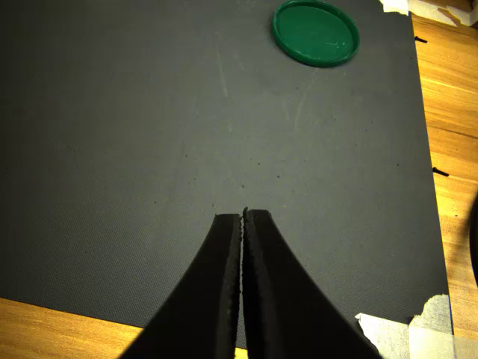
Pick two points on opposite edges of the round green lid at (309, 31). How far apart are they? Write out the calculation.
Real size ≈ 7.7 cm
Edge pixels: (273, 19), (358, 47)
Size in pixels = sqrt((358 - 273)^2 + (47 - 19)^2) = 89 px
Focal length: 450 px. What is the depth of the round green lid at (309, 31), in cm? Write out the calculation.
Distance = focal length * real size / size in pixels = 450 * 7.7 / 89 = 38.9 cm
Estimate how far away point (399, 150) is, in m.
0.347
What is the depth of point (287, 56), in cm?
37.9
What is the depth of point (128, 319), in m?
0.257
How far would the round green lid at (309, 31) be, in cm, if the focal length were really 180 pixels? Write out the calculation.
Distance = focal length * real size / size in pixels = 180 * 7.7 / 89 = 15.6 cm
